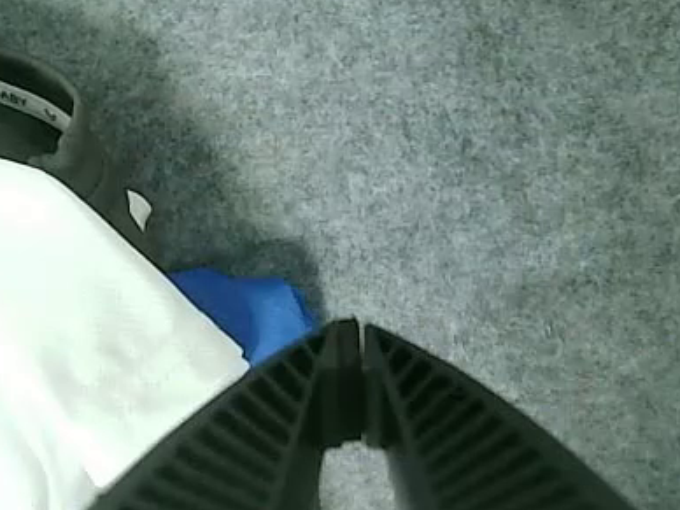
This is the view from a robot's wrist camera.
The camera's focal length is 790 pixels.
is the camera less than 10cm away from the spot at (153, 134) Nope.
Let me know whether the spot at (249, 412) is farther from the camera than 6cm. Yep.
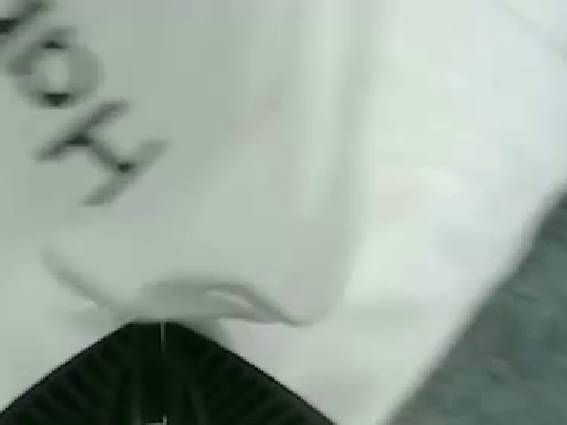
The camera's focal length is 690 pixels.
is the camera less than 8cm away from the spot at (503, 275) Nope.
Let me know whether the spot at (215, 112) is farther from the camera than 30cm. Nope.
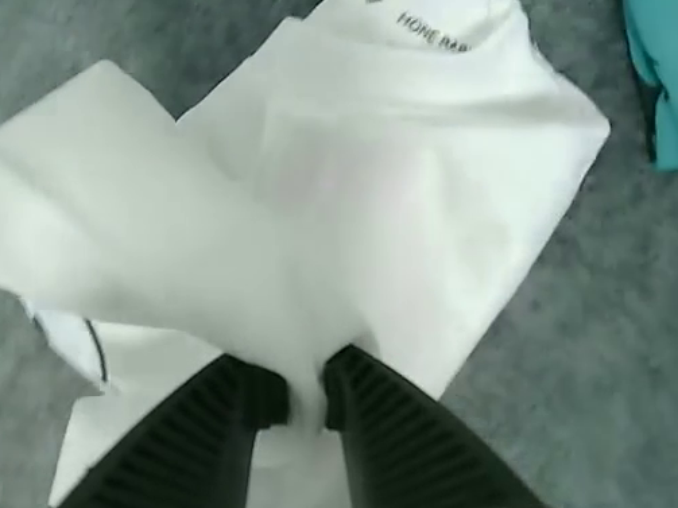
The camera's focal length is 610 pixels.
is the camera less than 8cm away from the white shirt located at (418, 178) Nope.
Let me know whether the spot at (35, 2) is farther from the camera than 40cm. Nope.
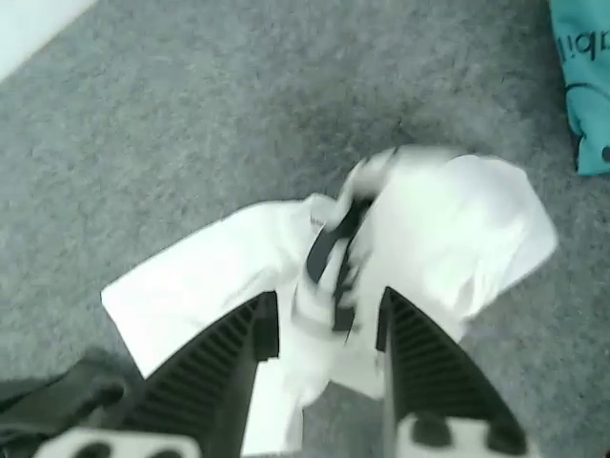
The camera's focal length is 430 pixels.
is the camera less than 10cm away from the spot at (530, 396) Nope.
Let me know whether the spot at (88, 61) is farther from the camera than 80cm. Nope.
